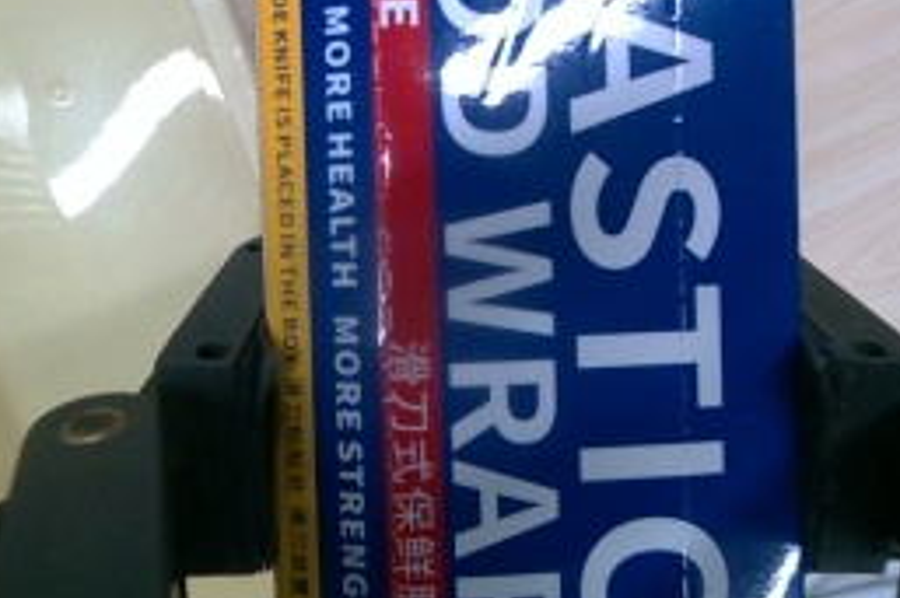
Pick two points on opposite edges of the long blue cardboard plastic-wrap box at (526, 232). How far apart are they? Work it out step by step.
True size: about 5.6 cm
Endpoints: (268, 237), (796, 227)
Apparent size = sqrt((796 - 268)^2 + (237 - 227)^2) = 528 px
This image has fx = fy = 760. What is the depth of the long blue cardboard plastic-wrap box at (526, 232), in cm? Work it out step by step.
Depth = focal length * true size / apparent size = 760 * 5.6 / 528 = 8.1 cm
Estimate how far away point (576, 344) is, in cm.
7.9
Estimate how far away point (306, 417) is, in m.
0.08
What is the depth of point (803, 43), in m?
0.37
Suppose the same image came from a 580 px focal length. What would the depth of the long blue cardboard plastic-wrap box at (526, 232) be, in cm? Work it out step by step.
Depth = focal length * true size / apparent size = 580 * 5.6 / 528 = 6.2 cm
